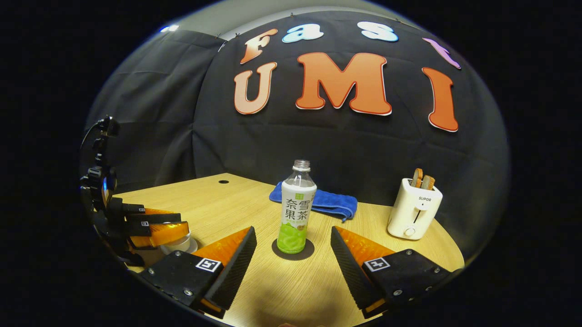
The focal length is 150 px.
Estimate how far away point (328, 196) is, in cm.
46.5
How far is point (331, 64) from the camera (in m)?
0.41
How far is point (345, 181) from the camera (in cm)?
50.5
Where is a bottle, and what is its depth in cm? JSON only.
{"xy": [296, 208], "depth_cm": 22.3}
